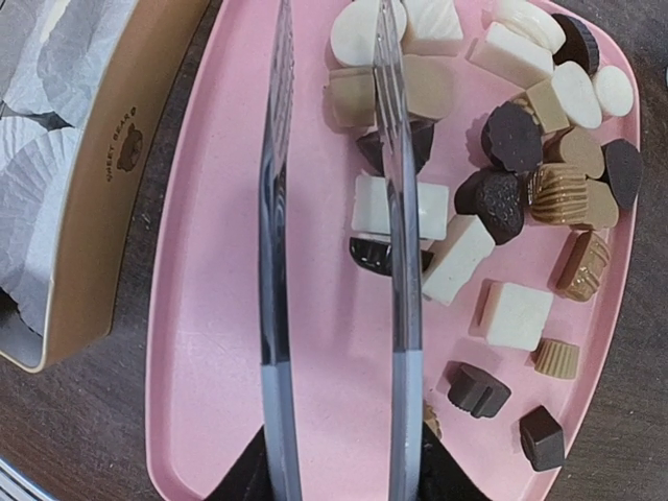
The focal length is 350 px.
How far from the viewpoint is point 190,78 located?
0.14m

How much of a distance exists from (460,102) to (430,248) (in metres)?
0.07

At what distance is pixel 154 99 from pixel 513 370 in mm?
207

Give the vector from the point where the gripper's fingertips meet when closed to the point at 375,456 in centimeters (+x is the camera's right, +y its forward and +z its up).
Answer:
(1.6, 6.1, -4.8)

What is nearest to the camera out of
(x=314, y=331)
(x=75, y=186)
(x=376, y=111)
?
(x=75, y=186)

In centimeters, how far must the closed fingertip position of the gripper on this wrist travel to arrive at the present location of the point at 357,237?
7.1

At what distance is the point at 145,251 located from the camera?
14.4 cm

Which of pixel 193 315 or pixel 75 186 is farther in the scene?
pixel 193 315

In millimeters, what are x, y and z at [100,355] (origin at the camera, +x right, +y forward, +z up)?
(-120, 145, -54)

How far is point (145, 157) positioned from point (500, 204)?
0.502 ft

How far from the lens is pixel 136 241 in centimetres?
14.3

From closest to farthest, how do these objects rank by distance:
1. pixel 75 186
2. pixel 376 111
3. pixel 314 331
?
1. pixel 75 186
2. pixel 376 111
3. pixel 314 331

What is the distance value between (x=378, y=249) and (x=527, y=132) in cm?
8.1

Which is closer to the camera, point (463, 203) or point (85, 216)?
point (85, 216)

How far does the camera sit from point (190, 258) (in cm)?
14.2

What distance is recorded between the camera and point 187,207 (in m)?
0.14

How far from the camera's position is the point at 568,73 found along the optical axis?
0.13 meters

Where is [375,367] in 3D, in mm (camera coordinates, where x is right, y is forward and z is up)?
(16, 150, -53)

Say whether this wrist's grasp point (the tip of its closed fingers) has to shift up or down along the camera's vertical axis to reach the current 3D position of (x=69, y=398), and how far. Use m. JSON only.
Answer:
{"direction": "down", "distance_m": 0.029}

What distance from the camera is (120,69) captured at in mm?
98

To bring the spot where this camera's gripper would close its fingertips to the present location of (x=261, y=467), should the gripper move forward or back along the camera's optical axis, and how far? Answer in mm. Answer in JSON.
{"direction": "back", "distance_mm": 25}

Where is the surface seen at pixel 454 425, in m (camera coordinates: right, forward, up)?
(0.057, 0.154, -0.087)

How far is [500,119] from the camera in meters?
0.13

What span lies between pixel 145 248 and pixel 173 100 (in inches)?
2.71

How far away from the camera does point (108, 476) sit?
0.489 ft

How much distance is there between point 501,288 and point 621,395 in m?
0.14

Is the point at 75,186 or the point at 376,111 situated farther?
the point at 376,111
